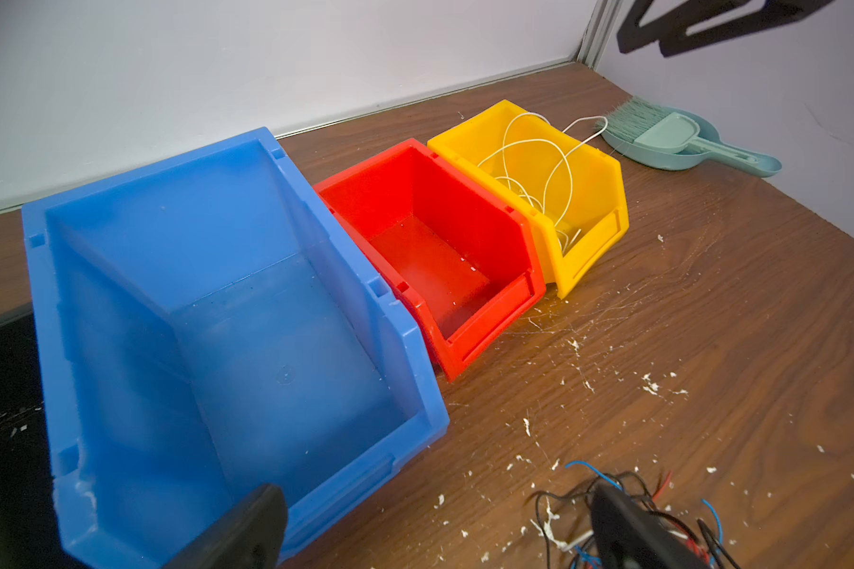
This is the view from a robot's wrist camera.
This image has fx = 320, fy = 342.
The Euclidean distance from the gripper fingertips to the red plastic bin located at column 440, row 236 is 11 in.
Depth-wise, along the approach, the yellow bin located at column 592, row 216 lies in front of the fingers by 11 in.
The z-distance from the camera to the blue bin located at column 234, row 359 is 11 in.
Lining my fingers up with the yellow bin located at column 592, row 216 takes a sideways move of 7 in right.
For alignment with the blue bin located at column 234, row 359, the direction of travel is left.
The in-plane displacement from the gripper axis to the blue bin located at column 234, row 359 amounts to 7 in left and 3 in down.
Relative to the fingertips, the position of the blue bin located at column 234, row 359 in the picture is higher.
